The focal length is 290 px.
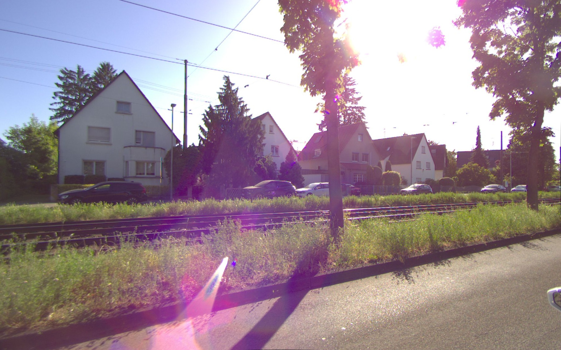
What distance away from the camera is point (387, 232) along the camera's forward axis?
609 cm

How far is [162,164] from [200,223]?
15.1 m

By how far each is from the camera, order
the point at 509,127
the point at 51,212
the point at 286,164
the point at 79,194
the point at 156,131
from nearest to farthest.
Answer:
1. the point at 51,212
2. the point at 509,127
3. the point at 79,194
4. the point at 156,131
5. the point at 286,164

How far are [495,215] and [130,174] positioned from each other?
26056 millimetres

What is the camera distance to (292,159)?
30529 mm

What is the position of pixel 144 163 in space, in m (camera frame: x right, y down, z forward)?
(-12.56, -1.17, 26.09)

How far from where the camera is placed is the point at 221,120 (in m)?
27.0

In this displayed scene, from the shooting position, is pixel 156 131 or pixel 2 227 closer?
pixel 2 227

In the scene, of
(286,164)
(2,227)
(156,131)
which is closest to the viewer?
(2,227)

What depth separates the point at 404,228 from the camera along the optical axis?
5.85 m

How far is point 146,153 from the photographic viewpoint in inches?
1024

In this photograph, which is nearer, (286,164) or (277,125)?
(286,164)

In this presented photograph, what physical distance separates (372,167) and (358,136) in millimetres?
7075

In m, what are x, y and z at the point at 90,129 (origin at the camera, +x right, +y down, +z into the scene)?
(-16.75, -4.02, 25.07)

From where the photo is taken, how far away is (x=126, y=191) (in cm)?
1742

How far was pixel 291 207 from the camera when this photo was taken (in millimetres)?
14727

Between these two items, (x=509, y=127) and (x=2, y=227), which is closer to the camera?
(x=2, y=227)

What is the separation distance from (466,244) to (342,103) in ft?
13.4

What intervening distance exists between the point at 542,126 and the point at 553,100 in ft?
9.59

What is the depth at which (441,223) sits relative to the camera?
23.4ft

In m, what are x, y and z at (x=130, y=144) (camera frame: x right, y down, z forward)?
(-13.38, -2.78, 25.34)

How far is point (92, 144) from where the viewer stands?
25.0 m

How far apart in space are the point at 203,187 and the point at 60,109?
138ft
